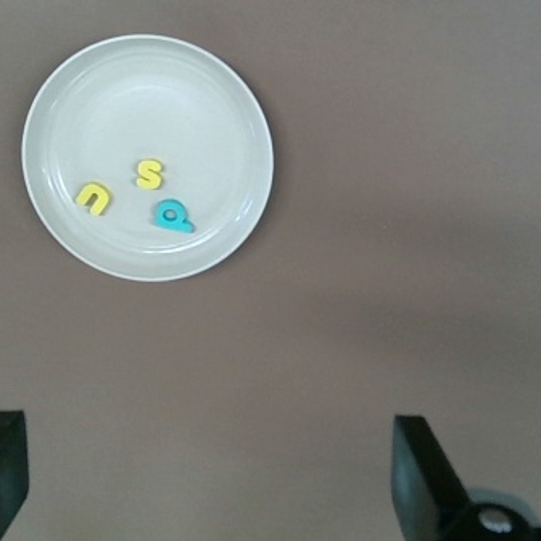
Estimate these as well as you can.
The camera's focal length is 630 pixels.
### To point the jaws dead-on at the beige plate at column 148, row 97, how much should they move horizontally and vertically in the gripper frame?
7.2 centimetres left / 10.4 centimetres up

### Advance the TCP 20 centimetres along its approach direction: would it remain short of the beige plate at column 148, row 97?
yes

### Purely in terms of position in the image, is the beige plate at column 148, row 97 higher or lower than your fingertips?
higher

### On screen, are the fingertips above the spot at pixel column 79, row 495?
yes

